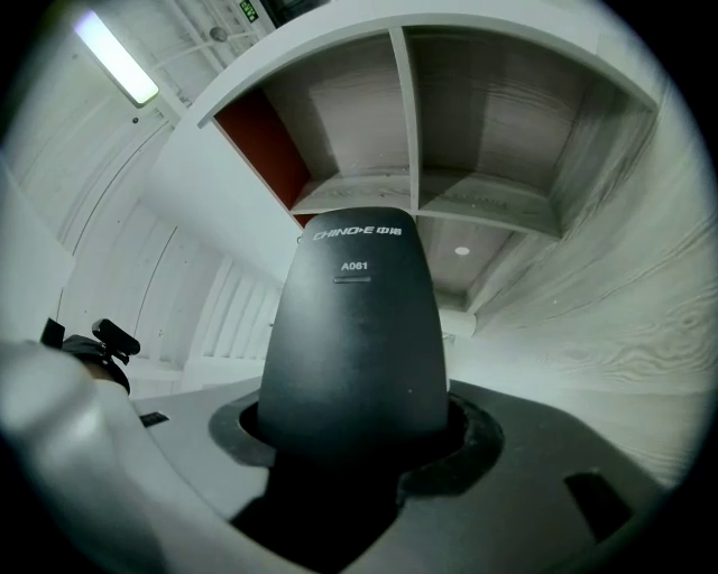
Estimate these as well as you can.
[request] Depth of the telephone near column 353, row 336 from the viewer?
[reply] It's 68 mm away.
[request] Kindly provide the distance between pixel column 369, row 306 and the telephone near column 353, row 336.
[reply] Roughly 15 mm.
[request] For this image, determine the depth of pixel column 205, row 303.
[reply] It's roughly 1284 mm from the lens.
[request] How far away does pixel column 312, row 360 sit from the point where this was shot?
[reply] 65 mm from the camera.
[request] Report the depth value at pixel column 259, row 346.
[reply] Its depth is about 2181 mm.
